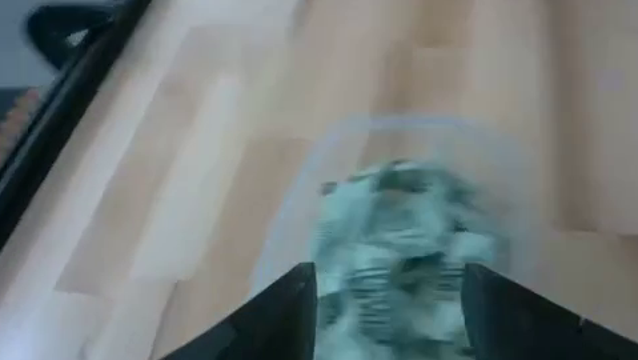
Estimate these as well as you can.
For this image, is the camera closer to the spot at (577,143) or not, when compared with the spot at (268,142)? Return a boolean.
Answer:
True
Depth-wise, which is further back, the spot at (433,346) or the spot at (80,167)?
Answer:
The spot at (80,167).
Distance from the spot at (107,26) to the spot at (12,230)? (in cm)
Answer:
17.0 cm.
